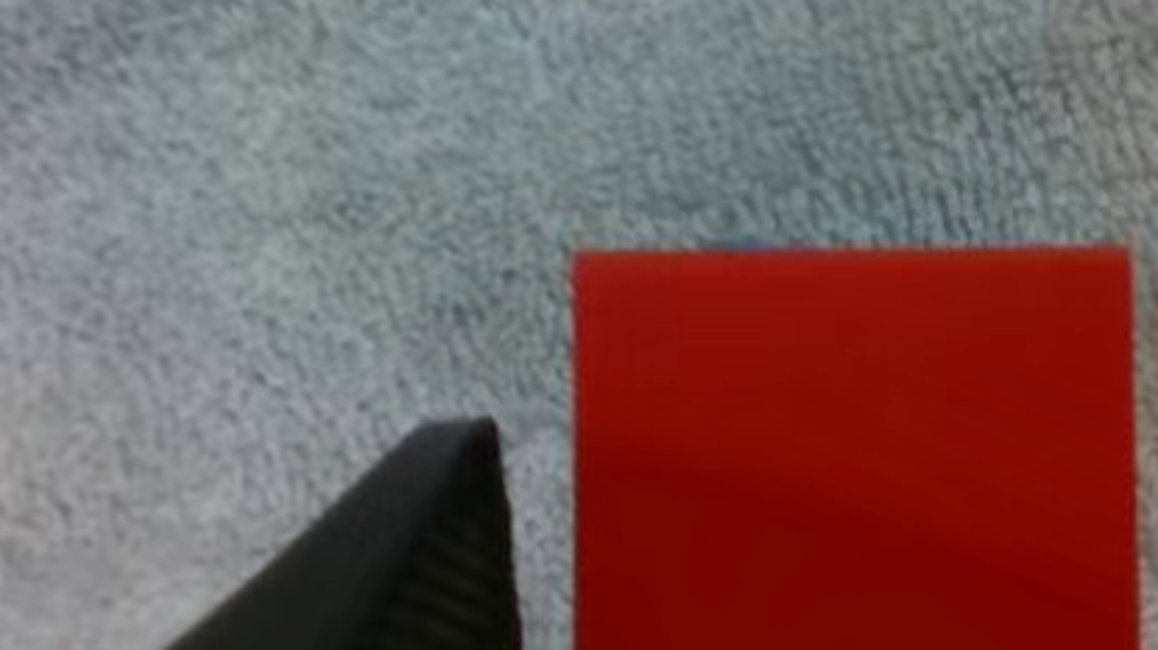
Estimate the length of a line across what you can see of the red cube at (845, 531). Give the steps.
Actual size ≈ 3.8 cm
Endpoints: (580, 533), (1138, 529)
Size in the image = √((1138 - 580)² + (533 - 529)²) = 558 px
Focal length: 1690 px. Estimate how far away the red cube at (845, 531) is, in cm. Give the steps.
Depth = focal length × actual size / size in the image = 1690 × 3.8 / 558 = 11.5 cm
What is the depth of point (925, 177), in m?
0.197
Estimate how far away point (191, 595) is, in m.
0.200
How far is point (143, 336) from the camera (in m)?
0.202
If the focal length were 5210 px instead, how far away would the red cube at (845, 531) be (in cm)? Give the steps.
Depth = focal length × actual size / size in the image = 5210 × 3.8 / 558 = 35.5 cm
